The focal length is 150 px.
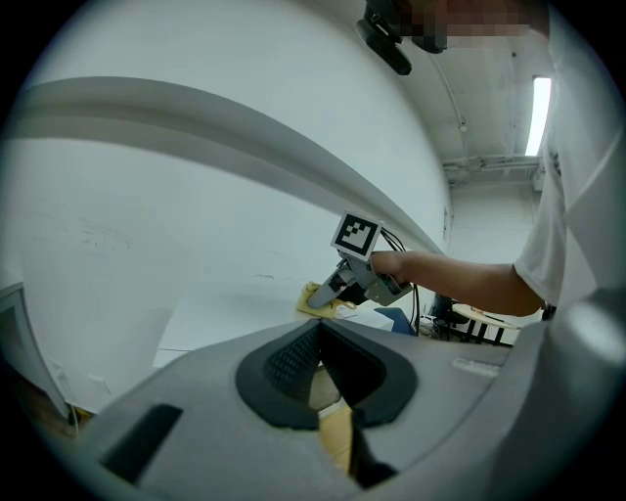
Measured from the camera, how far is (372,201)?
34.65 inches

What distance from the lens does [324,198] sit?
0.70m

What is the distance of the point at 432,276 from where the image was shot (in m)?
0.20

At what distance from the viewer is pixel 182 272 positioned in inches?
15.36

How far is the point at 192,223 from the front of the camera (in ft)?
1.32

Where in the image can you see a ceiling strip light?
[540,115]

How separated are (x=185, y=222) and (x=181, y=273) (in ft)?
0.55

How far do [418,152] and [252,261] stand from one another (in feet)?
5.39

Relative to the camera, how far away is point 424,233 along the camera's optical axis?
49.23 inches

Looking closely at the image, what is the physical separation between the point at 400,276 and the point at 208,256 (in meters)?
0.55

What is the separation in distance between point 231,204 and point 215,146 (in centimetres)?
22.7

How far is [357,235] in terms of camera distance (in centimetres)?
21.8

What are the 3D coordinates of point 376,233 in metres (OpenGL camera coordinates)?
(0.091, 0.023, -0.210)

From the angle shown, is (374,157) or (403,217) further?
(403,217)

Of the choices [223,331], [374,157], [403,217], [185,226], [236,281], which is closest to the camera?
[223,331]

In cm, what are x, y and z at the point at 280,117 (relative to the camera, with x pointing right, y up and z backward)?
(-11.1, 42.4, -37.7)

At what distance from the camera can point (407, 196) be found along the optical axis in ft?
3.03

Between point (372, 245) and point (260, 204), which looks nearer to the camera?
point (372, 245)
